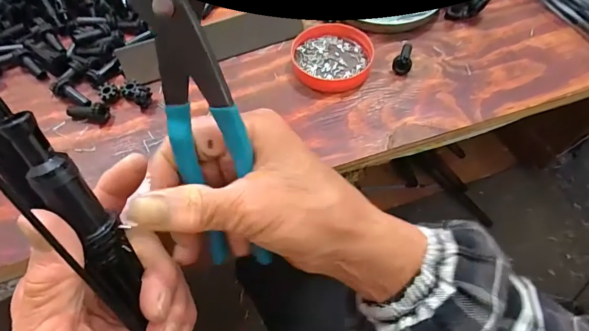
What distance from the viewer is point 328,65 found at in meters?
0.40

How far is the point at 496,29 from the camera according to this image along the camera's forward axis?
0.44m

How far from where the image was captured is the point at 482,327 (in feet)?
0.61

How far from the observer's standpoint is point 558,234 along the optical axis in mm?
1122

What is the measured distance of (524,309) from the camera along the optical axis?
209 millimetres

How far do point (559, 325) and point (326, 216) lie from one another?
147 millimetres

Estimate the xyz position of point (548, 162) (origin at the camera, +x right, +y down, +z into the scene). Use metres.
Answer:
(0.751, -0.010, 1.169)

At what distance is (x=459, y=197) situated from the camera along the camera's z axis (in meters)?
1.19

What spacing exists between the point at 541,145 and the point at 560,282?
1.283ft

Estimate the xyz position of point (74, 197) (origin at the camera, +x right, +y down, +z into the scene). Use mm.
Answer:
(-93, 13, 167)

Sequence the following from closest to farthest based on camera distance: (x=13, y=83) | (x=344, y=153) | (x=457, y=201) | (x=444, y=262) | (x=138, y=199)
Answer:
(x=138, y=199) → (x=444, y=262) → (x=344, y=153) → (x=13, y=83) → (x=457, y=201)

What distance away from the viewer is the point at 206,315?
39.28 inches

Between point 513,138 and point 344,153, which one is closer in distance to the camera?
point 344,153

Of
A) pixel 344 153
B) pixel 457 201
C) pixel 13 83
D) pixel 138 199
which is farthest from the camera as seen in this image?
pixel 457 201

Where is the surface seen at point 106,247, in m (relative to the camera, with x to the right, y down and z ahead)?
(-0.086, 0.038, 0.181)

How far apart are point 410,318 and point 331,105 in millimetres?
220

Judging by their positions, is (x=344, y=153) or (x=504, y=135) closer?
(x=344, y=153)

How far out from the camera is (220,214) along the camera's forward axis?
0.19 metres

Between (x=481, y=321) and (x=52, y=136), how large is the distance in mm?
371

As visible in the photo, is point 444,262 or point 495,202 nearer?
point 444,262

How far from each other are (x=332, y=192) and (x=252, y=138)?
0.05 meters

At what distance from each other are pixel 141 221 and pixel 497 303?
6.88 inches

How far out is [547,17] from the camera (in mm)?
446
